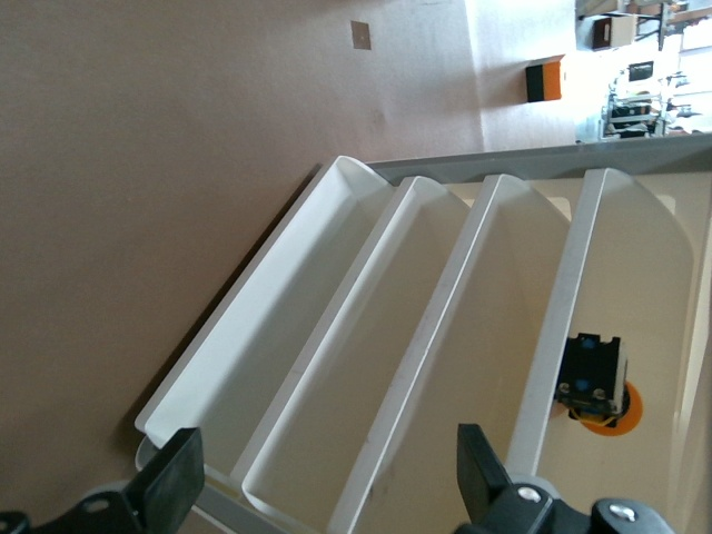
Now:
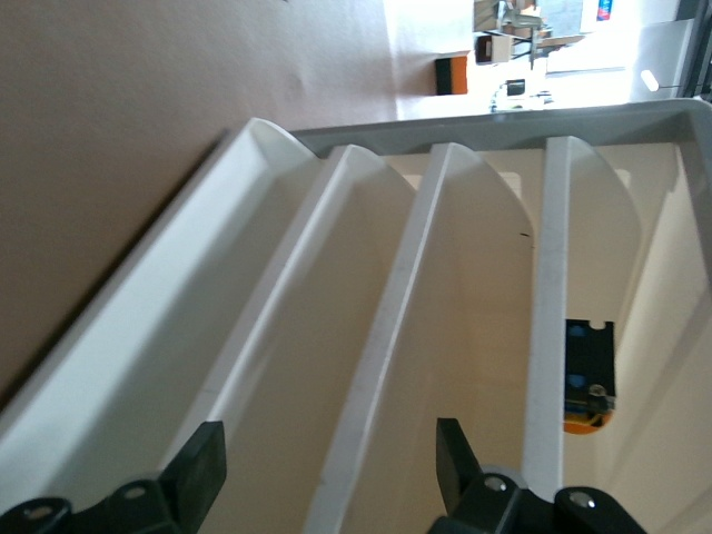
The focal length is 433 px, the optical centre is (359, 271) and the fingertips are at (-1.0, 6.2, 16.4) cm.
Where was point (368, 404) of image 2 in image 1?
[406, 389]
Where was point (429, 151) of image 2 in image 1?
[483, 182]
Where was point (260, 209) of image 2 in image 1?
[344, 228]
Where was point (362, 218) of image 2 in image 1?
[427, 233]
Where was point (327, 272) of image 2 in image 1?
[393, 282]
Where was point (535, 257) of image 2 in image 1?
[555, 279]
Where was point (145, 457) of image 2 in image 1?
[250, 418]
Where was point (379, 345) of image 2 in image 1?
[420, 345]
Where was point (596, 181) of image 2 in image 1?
[637, 207]
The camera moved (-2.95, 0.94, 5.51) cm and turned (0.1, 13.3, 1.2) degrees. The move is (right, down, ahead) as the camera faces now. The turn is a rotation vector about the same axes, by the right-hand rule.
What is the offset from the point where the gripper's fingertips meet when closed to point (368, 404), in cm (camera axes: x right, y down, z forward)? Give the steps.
In image 1: (406, 389)
Lens distortion: small
Without the rotation = (406, 389) rotated by (-0.1, -13.3, -1.2) degrees = (308, 390)
Shift in x = 308 − 368 = -60 px
Pixels from centre = 308 − 359 = -51 px
Depth = (focal length × move right − pixels from centre × move ahead) / shift = (433 × (-2.95) − (-51) × 5.51) / (-60) = (-1277.35 − (-281.01)) / (-60) = -996.34 / (-60) = 16.6 cm
Right of the camera = (x − centre x) × depth / focal length = (368 − 359) × 16.6 / 433 = 0.3 cm
Down from the camera = (y − centre y) × depth / focal length = (404 − 271) × 16.6 / 433 = 5.1 cm
From the fingertips = (right, down, depth) − fingertips = (0.3, 5.1, 16.6) − (-1.0, 6.2, 16.4) = (1.3, -1.1, 0.2) cm
Between the fingers? maybe
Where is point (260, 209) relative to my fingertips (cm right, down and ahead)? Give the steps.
In image 1: (344, 228)
Lens distortion: small
Without the rotation = (344, 228) rotated by (-0.1, -13.3, -1.2) degrees = (240, 229)
Shift in x = 240 − 260 = -20 px
Pixels from centre = 240 − 359 = -119 px
Depth = (focal length × move right − pixels from centre × move ahead) / shift = (433 × (-2.95) − (-119) × 5.51) / (-20) = (-1277.35 − (-655.69)) / (-20) = -621.66 / (-20) = 31.1 cm
Right of the camera = (x − centre x) × depth / focal length = (260 − 359) × 31.1 / 433 = -7.1 cm
Down from the camera = (y − centre y) × depth / focal length = (209 − 271) × 31.1 / 433 = -4.5 cm
From the fingertips = (right, down, depth) − fingertips = (-7.1, -4.5, 31.1) − (-1.0, 6.2, 16.4) = (-6.1, -10.7, 14.7) cm
Between the fingers? no
